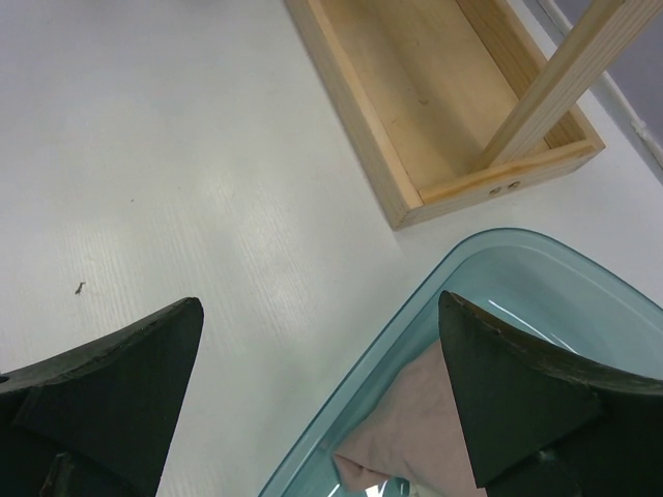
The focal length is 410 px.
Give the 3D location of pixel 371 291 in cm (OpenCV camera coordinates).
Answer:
(3.6, 3.8, 39.1)

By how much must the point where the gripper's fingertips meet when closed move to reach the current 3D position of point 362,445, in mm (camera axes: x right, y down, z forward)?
(27, 133, 169)

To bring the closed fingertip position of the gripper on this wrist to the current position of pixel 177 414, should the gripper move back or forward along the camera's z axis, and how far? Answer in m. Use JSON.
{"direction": "back", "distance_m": 0.022}

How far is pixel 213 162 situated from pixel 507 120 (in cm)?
28.0

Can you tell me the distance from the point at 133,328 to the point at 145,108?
390mm

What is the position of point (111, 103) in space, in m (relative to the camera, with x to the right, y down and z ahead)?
(-0.233, -0.156, 0.425)

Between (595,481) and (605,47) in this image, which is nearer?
(595,481)

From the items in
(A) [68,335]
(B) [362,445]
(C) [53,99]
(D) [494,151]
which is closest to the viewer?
(B) [362,445]

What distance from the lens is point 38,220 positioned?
0.373 meters

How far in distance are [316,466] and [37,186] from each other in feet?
1.181

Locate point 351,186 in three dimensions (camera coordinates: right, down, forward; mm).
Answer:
(19, -67, 427)

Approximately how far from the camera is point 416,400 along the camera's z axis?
0.323 m

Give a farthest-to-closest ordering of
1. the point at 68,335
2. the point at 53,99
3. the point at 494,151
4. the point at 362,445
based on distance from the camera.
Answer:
1. the point at 53,99
2. the point at 494,151
3. the point at 68,335
4. the point at 362,445

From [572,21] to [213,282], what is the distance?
597 mm

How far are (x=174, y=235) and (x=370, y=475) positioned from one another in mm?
270

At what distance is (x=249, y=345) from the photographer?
35.9 cm

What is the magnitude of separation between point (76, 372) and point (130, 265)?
31.8 centimetres

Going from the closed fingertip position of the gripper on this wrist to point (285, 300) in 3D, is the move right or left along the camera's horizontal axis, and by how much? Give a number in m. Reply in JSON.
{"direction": "left", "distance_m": 0.039}

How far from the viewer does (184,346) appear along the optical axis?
0.429 feet

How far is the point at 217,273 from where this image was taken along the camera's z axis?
1.238 ft

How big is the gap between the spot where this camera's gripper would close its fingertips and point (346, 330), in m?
0.232

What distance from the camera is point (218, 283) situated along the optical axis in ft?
1.228

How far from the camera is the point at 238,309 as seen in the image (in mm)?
369

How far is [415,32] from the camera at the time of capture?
512mm

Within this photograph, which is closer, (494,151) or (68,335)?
(68,335)

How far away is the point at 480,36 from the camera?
521mm

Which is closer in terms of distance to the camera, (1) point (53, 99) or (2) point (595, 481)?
(2) point (595, 481)
